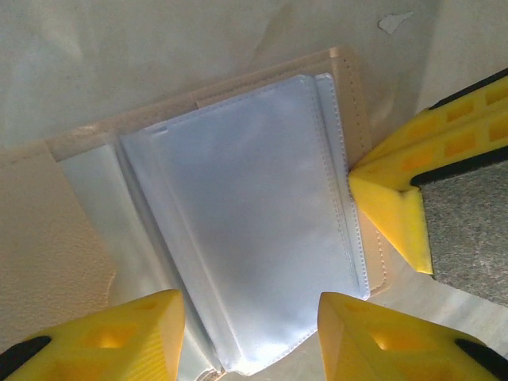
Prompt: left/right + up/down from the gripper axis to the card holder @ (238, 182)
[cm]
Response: 0.4 centimetres left and 3.0 centimetres up should do it.

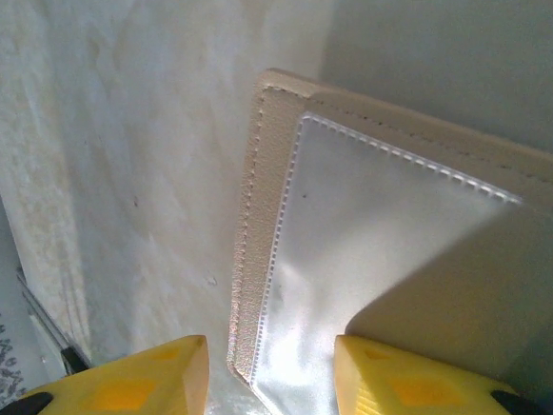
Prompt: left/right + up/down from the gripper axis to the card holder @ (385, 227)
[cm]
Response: 2.2 centimetres right and 3.7 centimetres up should do it.

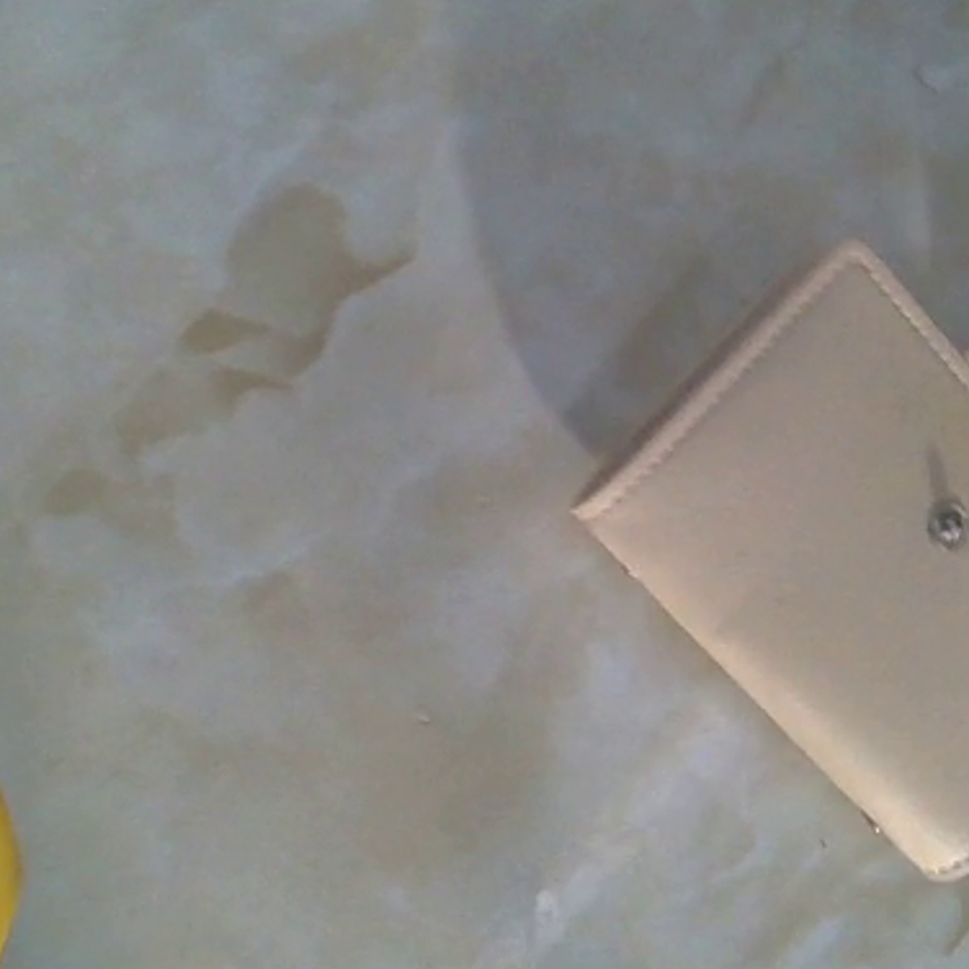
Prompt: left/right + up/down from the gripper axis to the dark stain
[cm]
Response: 4.8 centimetres left and 1.7 centimetres up should do it.

